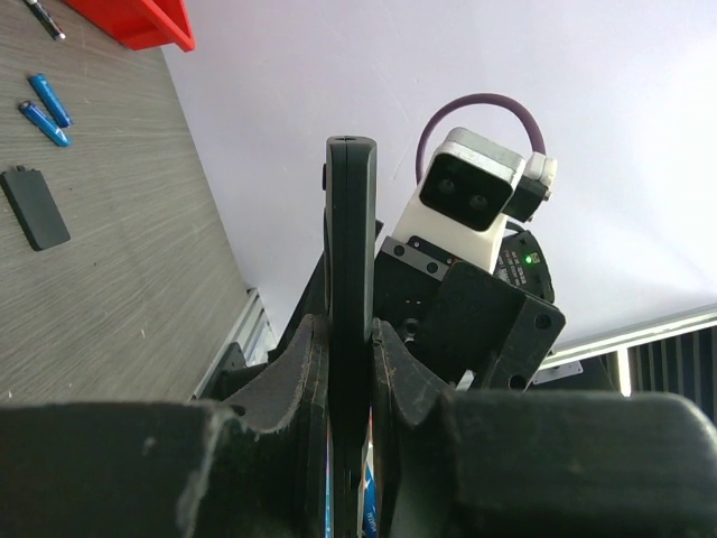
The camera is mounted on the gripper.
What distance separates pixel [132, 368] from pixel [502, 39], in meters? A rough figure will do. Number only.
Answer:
0.73
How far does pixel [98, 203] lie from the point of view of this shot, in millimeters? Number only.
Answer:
398
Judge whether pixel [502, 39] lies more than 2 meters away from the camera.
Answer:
No.
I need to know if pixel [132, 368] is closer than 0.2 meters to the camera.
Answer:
No.
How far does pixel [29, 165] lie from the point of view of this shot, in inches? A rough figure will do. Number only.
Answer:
13
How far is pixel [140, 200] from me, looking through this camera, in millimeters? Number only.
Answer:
481
